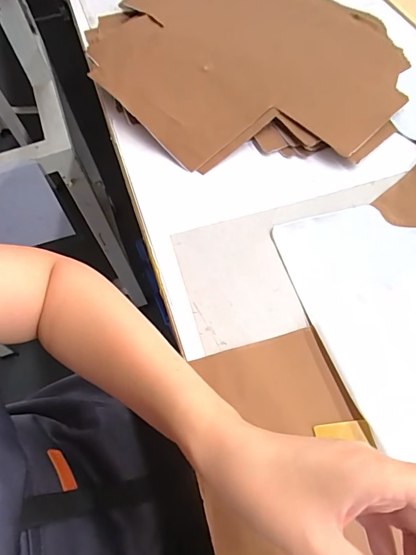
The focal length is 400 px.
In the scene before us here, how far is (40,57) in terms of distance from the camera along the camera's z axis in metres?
0.693

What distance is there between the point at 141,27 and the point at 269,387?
484mm

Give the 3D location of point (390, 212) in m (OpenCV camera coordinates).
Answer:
(0.188, -0.067, 0.404)

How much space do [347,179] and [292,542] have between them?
1.146 ft

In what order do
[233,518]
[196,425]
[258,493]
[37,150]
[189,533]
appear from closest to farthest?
[258,493] < [196,425] < [233,518] < [189,533] < [37,150]

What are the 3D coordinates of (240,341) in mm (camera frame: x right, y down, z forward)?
(28, 56, 348)

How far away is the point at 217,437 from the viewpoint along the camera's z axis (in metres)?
0.226

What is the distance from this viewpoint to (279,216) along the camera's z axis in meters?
0.409

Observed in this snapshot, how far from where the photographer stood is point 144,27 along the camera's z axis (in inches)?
20.56

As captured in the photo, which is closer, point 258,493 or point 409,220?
point 258,493

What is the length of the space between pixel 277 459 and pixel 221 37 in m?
0.516

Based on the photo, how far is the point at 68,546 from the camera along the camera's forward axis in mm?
342

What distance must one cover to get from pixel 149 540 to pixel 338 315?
0.296m

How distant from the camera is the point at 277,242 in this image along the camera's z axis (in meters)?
0.395

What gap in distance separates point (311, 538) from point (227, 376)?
0.149 meters

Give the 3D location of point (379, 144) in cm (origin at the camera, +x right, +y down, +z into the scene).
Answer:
(19.5, -15.2, 44.7)

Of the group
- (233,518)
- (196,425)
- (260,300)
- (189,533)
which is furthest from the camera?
(189,533)

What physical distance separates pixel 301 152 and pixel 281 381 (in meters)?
0.261

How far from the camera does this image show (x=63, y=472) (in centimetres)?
38.8

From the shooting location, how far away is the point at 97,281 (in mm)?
343

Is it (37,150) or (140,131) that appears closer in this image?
(140,131)

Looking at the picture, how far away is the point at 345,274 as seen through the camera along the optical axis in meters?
0.371

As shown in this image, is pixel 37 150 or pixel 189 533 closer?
pixel 189 533
